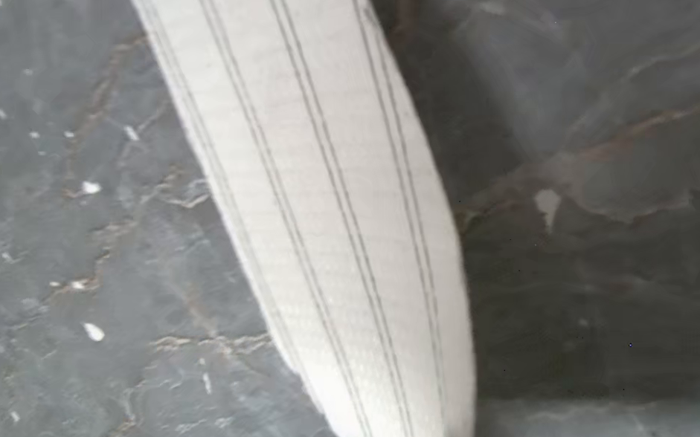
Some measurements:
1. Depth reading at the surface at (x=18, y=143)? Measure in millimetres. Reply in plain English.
The depth is 163 mm.
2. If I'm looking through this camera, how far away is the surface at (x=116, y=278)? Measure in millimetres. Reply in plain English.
About 168 mm from the camera.
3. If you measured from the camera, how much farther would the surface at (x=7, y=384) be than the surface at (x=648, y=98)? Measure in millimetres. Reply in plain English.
The surface at (x=7, y=384) is farther by 176 mm.
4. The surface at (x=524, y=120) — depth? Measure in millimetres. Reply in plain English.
Roughly 81 mm from the viewpoint.
